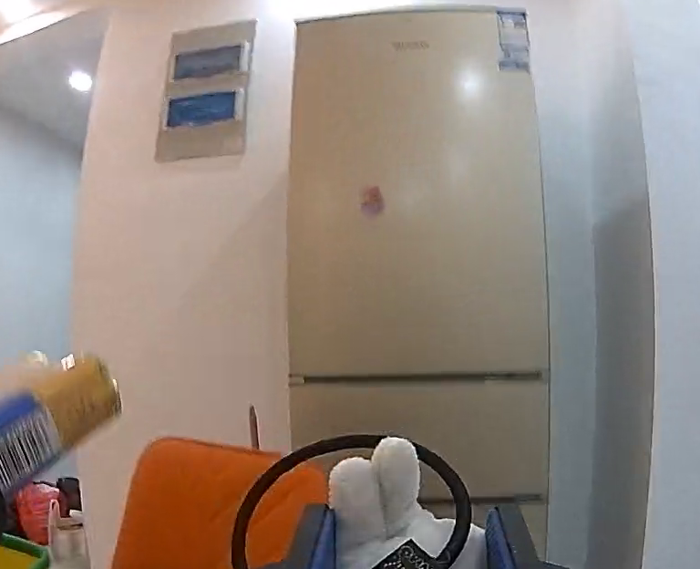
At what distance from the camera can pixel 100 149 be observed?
6.002ft

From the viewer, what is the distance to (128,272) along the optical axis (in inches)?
68.96

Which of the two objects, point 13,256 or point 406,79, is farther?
point 13,256

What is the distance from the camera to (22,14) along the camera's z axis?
199.2cm

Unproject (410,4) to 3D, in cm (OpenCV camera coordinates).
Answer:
(17.7, -95.5, 171.9)

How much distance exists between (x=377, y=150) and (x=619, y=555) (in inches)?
44.23

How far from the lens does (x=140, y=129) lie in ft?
5.933

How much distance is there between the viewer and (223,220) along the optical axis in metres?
1.715

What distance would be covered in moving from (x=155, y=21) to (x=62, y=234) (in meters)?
1.940

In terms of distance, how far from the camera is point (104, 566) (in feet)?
5.459

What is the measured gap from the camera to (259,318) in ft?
5.446

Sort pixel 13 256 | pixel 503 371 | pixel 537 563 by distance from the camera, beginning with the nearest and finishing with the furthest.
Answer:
pixel 537 563, pixel 503 371, pixel 13 256

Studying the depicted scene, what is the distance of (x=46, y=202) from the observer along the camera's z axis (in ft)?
10.419

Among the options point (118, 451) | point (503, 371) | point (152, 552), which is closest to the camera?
point (152, 552)

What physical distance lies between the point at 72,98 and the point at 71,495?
2.116m

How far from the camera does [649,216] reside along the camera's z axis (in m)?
1.117

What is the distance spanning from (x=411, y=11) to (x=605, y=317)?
0.943 m

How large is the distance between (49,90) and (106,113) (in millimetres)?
1171

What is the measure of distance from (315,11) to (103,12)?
37.41 inches

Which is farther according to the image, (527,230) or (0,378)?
(527,230)

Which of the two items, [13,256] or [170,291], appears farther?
[13,256]

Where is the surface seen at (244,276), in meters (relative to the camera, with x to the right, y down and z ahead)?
(-0.319, -0.028, 1.682)

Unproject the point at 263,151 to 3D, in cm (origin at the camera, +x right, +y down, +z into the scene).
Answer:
(-27.3, -42.0, 172.1)
